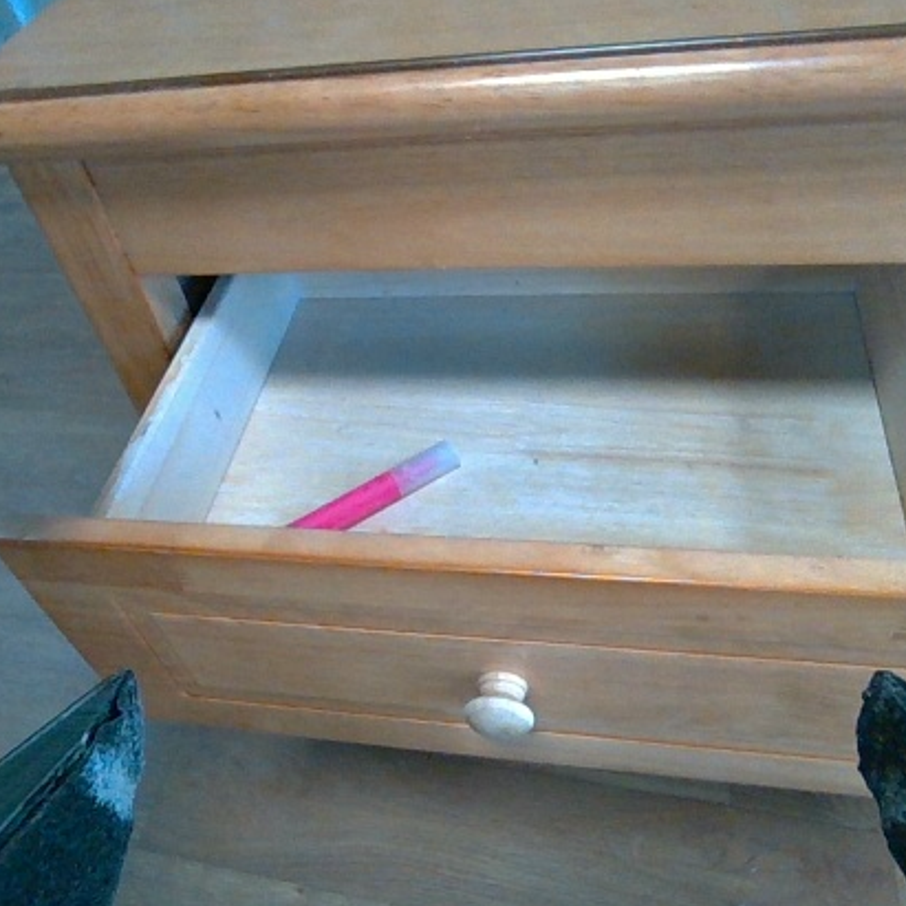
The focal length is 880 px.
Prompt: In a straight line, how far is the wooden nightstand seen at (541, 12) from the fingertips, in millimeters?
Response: 303

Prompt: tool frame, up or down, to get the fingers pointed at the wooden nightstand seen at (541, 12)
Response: up

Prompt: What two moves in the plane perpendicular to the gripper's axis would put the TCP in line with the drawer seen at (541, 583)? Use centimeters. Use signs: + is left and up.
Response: -3.2, -9.1

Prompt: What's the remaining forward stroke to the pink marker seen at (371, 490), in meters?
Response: 0.301

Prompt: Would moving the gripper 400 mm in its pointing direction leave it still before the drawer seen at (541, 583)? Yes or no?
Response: no

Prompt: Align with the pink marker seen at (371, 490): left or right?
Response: left

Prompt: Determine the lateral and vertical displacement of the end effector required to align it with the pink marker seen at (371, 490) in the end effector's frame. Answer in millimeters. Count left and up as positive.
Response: 29, -145

